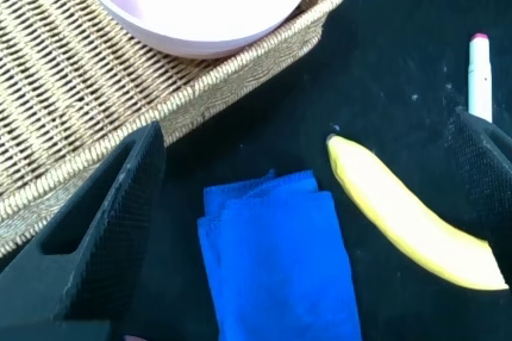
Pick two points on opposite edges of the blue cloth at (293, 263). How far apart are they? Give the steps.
Actual span ≈ 9.1 cm
Opposite edges: (208, 278), (347, 255)
Span in pixels = √((347 - 208)² + (278 - 255)²) = 141 px
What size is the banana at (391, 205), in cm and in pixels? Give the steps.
Actual span ≈ 15.0 cm
Opposite edges: (330, 157), (498, 289)
Span in pixels = √((498 - 330)² + (289 - 157)²) = 214 px
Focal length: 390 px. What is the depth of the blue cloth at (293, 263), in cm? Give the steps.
Distance = focal length × actual span / span in pixels = 390 × 9.1 / 141 = 25.2 cm
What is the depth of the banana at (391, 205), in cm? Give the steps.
Distance = focal length × actual span / span in pixels = 390 × 15.0 / 214 = 27.3 cm
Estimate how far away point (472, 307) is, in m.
0.284
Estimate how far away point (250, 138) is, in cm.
29.1
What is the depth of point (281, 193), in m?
0.246
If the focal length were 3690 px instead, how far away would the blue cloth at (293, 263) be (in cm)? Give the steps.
Distance = focal length × actual span / span in pixels = 3690 × 9.1 / 141 = 238.1 cm
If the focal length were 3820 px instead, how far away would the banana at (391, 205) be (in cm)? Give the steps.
Distance = focal length × actual span / span in pixels = 3820 × 15.0 / 214 = 267.8 cm
